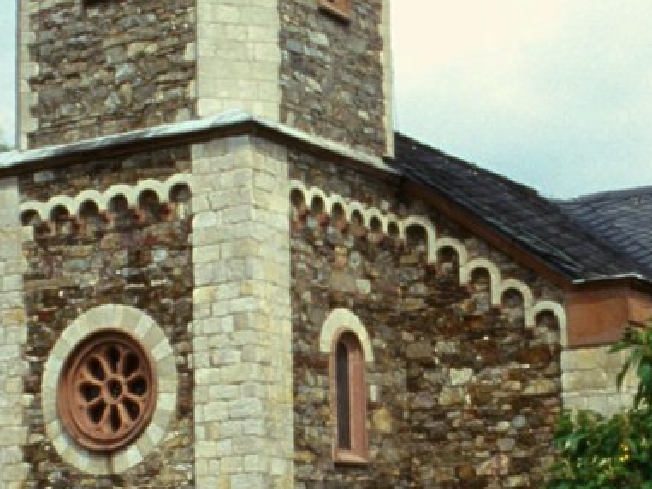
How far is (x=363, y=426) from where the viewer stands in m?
19.8

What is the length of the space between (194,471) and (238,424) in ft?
2.09

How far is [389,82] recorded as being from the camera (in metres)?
21.5

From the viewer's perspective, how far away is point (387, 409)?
20.2 m

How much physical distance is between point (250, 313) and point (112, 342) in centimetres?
168

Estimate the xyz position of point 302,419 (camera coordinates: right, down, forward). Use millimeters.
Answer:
(-232, 1719, 18914)

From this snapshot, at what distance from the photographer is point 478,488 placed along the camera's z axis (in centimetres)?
2000

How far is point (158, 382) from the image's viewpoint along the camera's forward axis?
737 inches

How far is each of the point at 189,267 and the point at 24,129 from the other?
2.73 m

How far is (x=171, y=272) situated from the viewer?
18920 millimetres

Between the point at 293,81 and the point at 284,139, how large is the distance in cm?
85

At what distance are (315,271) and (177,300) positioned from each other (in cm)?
153

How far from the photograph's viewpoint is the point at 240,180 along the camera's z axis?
18.7 meters

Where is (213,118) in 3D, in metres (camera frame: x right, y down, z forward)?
(-1.11, -1.24, 18.95)

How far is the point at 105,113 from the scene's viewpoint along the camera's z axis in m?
19.8

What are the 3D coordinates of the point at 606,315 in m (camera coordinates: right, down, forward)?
(2.86, 0.72, 19.43)

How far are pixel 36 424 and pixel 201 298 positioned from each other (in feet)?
7.48

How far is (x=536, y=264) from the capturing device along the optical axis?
780 inches
